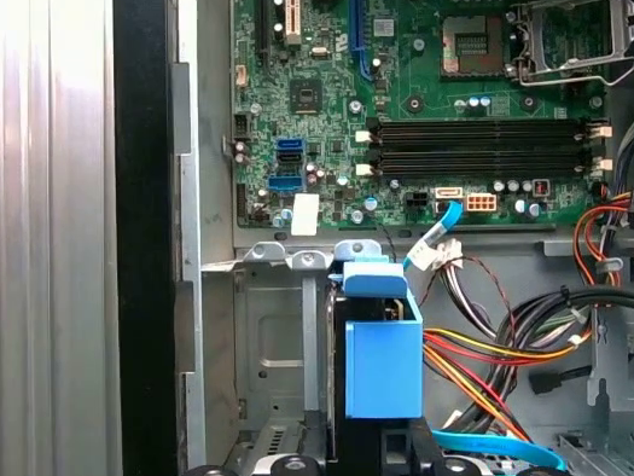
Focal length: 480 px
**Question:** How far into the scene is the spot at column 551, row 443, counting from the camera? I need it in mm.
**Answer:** 311

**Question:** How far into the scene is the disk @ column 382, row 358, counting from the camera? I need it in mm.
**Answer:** 122

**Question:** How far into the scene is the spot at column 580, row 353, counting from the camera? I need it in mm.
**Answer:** 312

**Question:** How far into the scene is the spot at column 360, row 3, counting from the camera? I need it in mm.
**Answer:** 312

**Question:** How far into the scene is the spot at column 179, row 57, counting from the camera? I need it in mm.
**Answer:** 168

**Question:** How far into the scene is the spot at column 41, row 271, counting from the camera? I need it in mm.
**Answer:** 346

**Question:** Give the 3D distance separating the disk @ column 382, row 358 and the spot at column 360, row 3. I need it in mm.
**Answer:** 265

